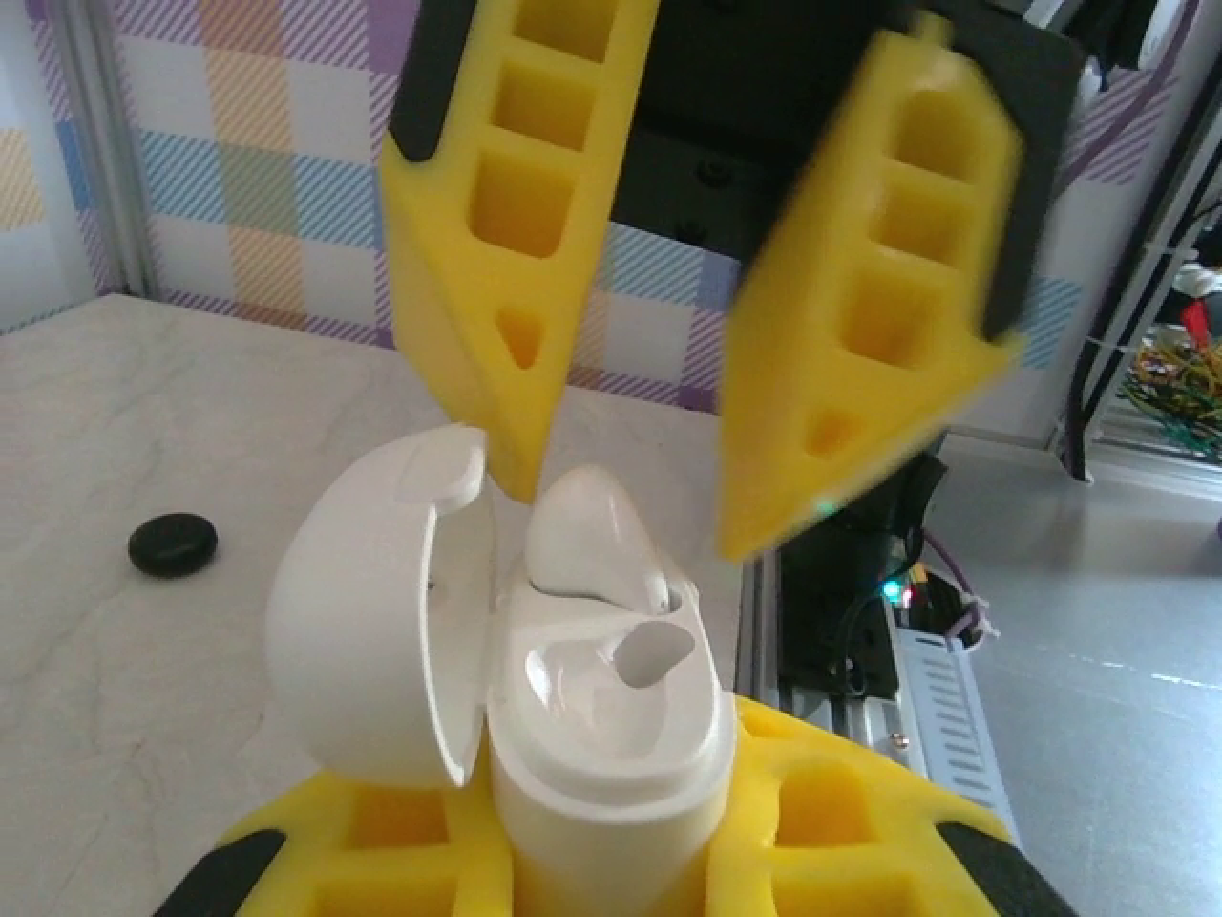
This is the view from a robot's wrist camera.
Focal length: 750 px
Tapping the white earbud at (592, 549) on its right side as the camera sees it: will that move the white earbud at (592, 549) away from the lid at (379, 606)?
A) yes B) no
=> B) no
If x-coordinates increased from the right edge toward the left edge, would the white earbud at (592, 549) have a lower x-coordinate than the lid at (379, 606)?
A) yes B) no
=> A) yes
